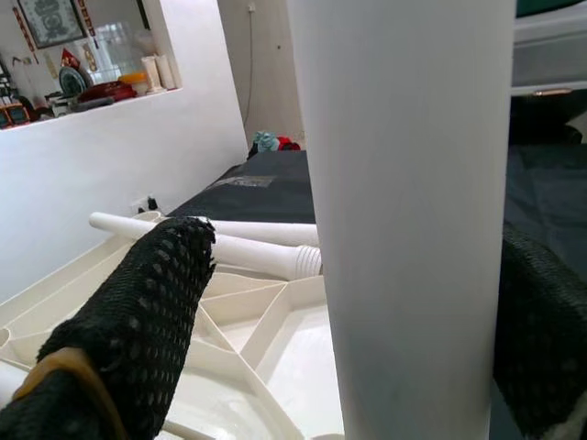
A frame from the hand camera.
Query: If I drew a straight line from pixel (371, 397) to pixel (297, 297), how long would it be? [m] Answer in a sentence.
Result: The vector from pixel (371, 397) to pixel (297, 297) has a length of 0.299 m.
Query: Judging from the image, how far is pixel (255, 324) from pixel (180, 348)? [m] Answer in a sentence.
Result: The Euclidean distance from pixel (255, 324) to pixel (180, 348) measures 0.289 m.
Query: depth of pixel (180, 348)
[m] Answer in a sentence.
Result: Pixel (180, 348) is at a depth of 0.074 m.
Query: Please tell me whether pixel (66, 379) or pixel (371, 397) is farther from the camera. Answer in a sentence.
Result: Of pixel (66, 379) and pixel (371, 397), the one with the larger depth is pixel (371, 397).
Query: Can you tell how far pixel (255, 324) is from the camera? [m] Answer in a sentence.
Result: Looking through the camera, pixel (255, 324) is about 0.353 m away.
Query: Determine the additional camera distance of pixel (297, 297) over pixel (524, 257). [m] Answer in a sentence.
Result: The front-to-back separation from pixel (524, 257) back to pixel (297, 297) is 0.300 m.
